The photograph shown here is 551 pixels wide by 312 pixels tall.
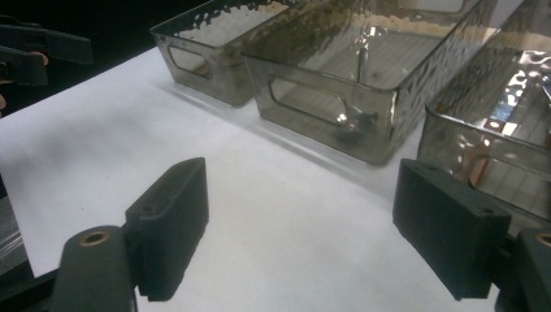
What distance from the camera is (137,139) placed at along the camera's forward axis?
12.97 inches

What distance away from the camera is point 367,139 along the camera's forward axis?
224 mm

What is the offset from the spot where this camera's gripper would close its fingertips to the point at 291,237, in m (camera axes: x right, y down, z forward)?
(0.003, 0.053, 0.096)

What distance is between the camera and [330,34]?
1.206 ft

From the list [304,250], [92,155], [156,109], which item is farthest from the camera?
[156,109]

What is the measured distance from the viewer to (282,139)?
286 mm

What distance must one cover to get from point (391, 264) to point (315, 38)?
0.890ft

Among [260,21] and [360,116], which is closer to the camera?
[360,116]

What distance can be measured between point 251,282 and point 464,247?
0.492ft

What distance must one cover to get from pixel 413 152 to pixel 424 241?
181 millimetres

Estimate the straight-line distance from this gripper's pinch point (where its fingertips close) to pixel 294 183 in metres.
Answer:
0.132

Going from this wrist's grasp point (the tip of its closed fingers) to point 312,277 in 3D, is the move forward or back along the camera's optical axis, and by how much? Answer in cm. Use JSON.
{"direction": "forward", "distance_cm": 7.3}

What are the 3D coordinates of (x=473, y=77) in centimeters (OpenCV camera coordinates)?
(15.2, -6.0, 21.5)

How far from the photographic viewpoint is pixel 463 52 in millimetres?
284

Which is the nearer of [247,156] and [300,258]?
[300,258]

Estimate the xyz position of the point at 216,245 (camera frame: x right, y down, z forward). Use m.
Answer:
(-0.044, 0.068, 0.214)

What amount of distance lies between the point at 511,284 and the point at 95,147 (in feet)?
1.246

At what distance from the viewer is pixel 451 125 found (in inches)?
6.24

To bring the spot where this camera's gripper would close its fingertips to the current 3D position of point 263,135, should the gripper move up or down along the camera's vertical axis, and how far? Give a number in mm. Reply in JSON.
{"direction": "up", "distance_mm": 28}

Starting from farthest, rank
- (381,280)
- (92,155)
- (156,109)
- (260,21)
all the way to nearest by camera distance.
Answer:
(260,21) > (156,109) > (92,155) > (381,280)

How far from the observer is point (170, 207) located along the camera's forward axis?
0.224 feet

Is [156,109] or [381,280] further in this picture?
[156,109]

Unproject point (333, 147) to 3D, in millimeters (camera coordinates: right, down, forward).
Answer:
(54, -8, 261)

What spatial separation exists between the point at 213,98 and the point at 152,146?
9.9 centimetres

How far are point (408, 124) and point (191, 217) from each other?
215 mm

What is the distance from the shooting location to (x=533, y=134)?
0.233 m

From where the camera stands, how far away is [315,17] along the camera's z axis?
0.336 meters
